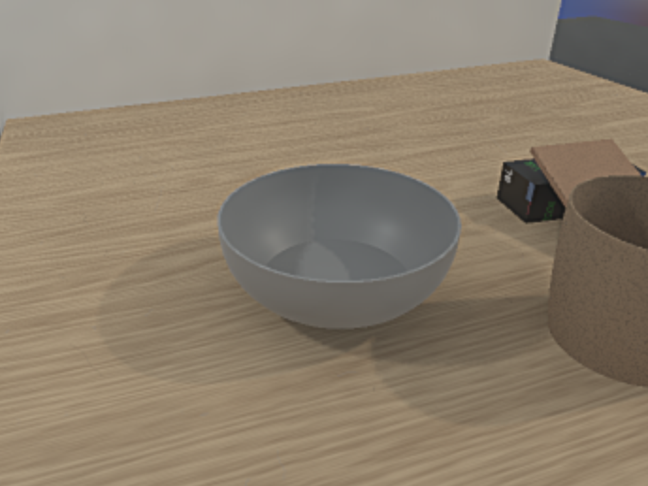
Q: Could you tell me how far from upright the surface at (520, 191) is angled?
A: 0 degrees.
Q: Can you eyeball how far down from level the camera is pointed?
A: 32 degrees.
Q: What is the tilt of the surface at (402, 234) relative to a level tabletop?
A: 51 degrees.
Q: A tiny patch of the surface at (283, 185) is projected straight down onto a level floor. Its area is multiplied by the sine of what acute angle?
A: 6 degrees.
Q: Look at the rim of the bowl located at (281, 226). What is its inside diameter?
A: 0.140m.
